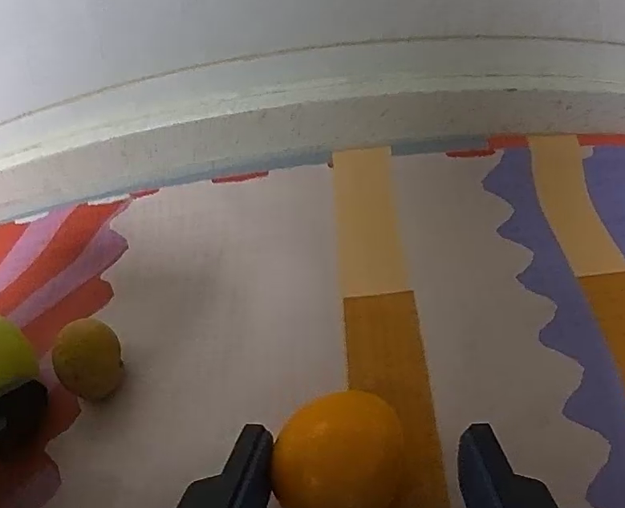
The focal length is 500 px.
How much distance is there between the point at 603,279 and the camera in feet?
0.530

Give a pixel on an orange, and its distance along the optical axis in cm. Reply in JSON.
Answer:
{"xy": [337, 463], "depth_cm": 10.3}

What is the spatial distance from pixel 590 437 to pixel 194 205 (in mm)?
182

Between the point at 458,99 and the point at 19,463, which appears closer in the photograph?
the point at 19,463

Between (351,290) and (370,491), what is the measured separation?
0.277 ft

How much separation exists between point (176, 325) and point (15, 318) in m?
0.089

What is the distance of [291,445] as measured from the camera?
4.26 inches

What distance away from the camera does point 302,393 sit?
5.84 inches

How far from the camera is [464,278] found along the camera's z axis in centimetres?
17.3

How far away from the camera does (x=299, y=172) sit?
21.8 centimetres

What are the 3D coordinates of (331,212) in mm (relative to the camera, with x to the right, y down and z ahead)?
(8, -17, 203)

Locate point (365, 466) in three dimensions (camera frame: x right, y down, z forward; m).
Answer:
(0.011, 0.048, 0.103)

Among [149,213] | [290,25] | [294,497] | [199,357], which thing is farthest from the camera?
[149,213]

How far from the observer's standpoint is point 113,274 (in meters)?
0.205

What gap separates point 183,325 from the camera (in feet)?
0.581

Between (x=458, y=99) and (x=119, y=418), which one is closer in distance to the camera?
(x=119, y=418)

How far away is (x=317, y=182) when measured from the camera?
21.3 cm

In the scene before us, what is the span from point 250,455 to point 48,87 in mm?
207
